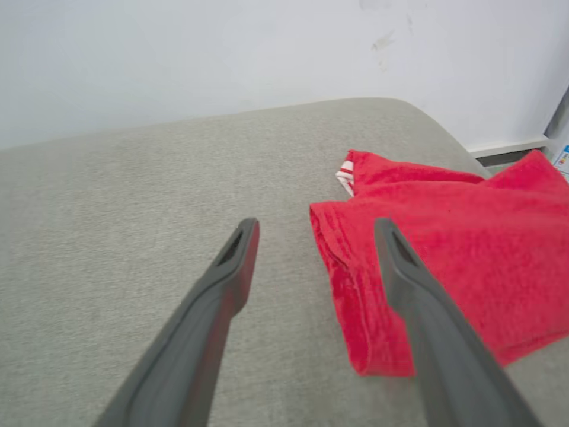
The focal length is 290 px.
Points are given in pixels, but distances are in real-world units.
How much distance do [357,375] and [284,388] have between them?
0.142ft

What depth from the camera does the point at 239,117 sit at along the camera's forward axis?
0.41m

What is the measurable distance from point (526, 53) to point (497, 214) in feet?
2.10

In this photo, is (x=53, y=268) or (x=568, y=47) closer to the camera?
(x=53, y=268)

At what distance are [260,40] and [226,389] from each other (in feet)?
1.77

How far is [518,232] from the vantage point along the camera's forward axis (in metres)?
0.18

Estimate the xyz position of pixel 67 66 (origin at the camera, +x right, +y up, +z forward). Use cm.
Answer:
(-37.3, 25.3, 51.3)

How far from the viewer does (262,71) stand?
553 millimetres

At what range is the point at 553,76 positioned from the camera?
61.6 centimetres

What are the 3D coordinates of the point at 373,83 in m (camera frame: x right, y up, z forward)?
(0.186, 0.276, 0.590)

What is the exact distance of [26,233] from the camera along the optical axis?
0.27 metres

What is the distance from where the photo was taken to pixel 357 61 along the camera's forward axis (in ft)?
1.83

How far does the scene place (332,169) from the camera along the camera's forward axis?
293mm

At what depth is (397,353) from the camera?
14.1 cm

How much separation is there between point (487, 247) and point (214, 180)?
241 mm

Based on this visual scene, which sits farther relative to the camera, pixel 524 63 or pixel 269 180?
pixel 524 63

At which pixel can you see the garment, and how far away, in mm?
(467,249), 181 mm

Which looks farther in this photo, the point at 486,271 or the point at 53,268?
the point at 53,268
